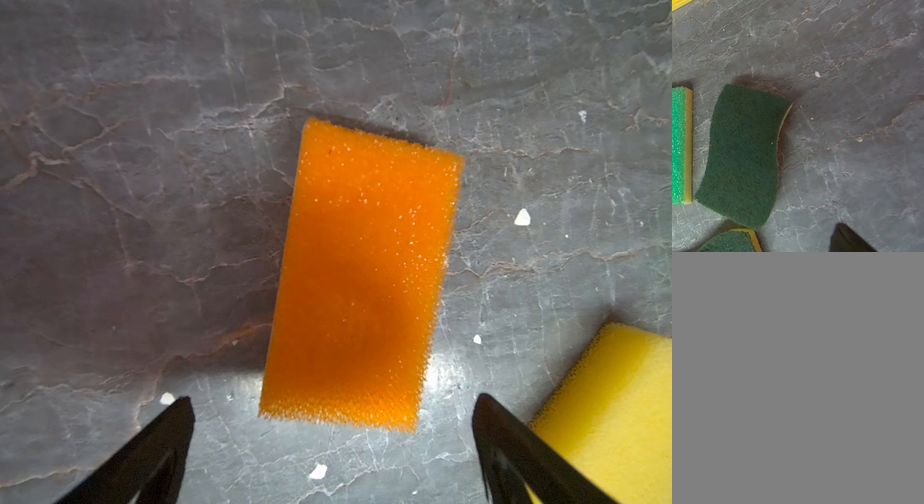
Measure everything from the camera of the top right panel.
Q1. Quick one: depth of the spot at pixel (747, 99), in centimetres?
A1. approx. 22.3 centimetres

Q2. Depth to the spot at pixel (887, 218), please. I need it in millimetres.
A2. approx. 229 millimetres

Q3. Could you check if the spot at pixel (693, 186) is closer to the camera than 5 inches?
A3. no

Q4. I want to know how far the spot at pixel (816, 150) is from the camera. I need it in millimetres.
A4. approx. 238 millimetres

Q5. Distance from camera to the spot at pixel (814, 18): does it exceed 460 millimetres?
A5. no

